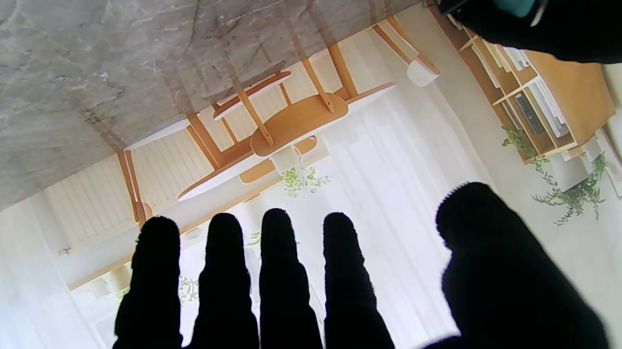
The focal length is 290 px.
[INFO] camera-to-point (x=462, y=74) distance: 20.3 in
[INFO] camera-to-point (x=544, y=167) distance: 20.1 in
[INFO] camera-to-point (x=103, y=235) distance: 18.2 in
